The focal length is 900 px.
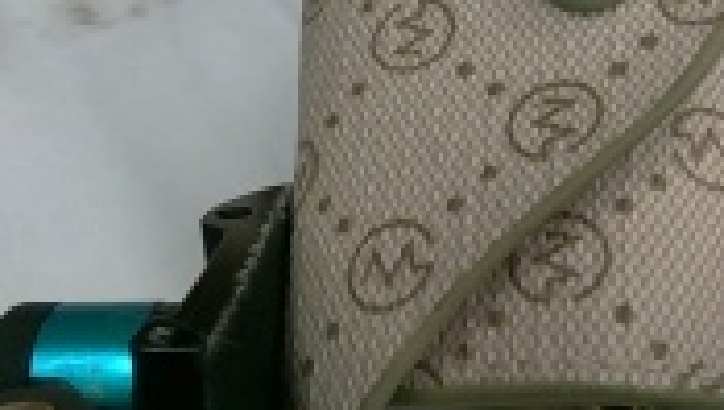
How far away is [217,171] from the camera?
0.283 m

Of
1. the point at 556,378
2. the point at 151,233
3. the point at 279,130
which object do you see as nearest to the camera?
the point at 556,378

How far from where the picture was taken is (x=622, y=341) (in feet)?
0.266

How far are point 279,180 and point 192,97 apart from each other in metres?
0.043

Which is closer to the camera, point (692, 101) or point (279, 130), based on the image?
point (692, 101)

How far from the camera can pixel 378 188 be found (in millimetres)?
93

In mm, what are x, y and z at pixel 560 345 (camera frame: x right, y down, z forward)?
(19, 13, 82)

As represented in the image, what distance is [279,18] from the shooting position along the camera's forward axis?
0.319 m

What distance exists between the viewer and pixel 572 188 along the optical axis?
8.6cm

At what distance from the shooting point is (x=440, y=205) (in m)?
0.090

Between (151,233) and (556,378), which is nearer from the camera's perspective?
(556,378)

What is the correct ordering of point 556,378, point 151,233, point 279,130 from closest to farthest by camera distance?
point 556,378
point 151,233
point 279,130

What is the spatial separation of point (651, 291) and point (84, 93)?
24.9cm

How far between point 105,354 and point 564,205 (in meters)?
0.045

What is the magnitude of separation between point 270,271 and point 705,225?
0.044 meters

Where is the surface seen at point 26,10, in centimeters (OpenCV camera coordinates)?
(-10.8, -6.3, 31.9)

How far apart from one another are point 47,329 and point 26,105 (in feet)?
0.739

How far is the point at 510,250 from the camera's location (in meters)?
0.086

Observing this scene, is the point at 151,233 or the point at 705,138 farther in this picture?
the point at 151,233

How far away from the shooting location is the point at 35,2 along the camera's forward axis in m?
0.322

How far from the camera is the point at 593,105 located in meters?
0.089

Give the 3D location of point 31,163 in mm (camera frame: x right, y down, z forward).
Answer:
(-97, -11, 285)
